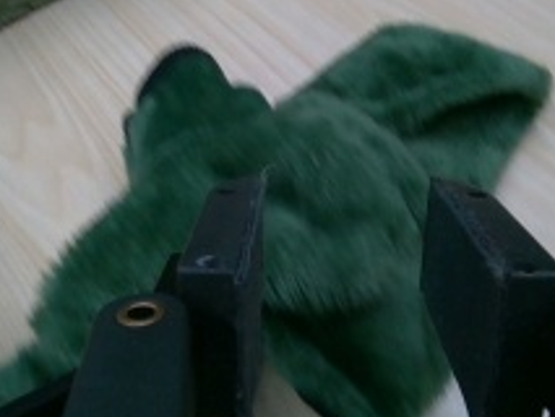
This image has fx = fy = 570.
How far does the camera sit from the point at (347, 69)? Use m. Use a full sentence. The point at (347, 69) is at a depth of 0.239 meters.
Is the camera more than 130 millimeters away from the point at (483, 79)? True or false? True.
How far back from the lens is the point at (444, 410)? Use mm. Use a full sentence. The point at (444, 410) has a depth from the camera of 187 millimeters.
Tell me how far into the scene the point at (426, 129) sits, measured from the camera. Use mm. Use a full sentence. The depth of the point at (426, 129) is 231 millimeters.
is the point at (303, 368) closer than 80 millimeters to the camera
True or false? False.
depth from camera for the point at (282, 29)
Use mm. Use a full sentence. The distance between the lens and the point at (282, 29) is 288 millimeters.
